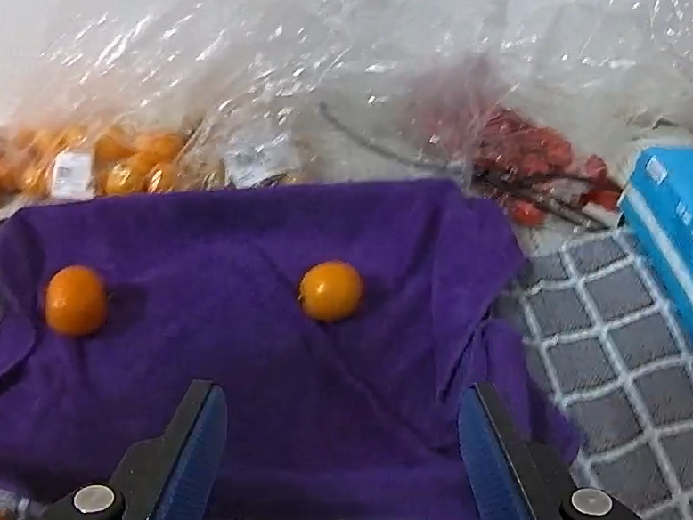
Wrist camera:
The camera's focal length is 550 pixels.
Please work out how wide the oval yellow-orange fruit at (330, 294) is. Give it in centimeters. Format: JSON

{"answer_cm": 3.5}

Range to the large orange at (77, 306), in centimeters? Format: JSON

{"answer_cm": 29.7}

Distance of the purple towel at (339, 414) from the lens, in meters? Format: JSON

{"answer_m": 0.271}

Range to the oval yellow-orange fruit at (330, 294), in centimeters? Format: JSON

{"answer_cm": 30.2}

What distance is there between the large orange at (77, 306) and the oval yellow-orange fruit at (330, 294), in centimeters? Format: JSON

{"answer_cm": 15.0}

